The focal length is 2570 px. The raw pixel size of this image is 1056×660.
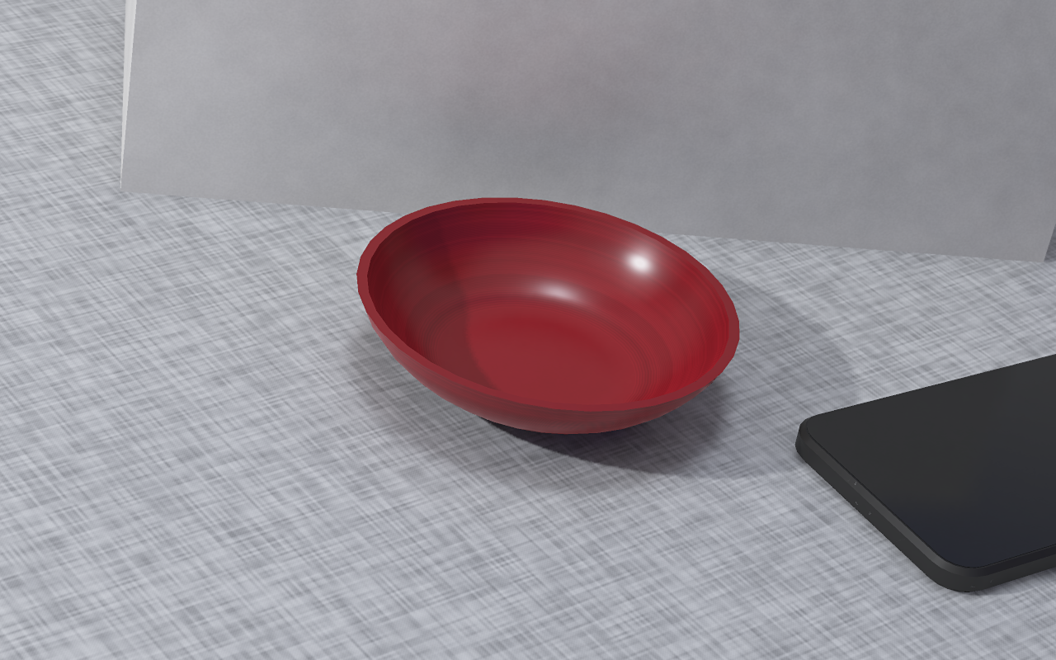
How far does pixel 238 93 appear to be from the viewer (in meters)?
0.77

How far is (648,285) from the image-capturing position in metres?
0.76

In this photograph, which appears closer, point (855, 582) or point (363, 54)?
point (855, 582)

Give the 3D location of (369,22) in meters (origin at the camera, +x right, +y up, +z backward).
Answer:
(-0.047, 0.092, -0.766)

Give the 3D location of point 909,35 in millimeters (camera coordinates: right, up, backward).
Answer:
(117, 91, -790)

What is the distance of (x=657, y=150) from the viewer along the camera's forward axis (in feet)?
2.63

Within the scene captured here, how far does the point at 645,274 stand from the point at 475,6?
95 mm

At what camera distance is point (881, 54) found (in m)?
0.79

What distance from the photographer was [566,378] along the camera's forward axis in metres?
0.73

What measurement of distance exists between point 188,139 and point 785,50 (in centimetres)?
18.4

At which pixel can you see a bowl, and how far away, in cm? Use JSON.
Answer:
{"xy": [546, 313], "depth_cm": 76.1}

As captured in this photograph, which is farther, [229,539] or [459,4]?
[459,4]

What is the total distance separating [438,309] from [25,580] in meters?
0.17

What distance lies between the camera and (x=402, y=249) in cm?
74.6

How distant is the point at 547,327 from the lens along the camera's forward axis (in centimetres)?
75.5

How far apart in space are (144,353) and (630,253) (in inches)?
5.86

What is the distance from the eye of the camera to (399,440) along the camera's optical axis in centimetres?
70.3
